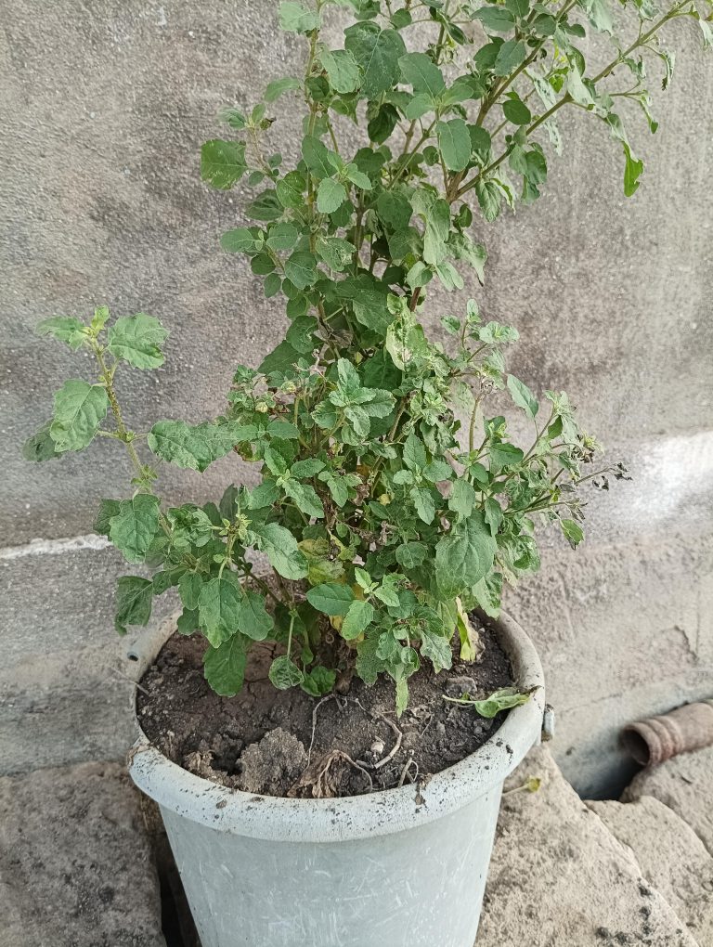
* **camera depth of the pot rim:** 28 in
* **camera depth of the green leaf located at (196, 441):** 27 in
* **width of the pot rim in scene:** 10 in
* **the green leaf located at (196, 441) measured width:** 1 in
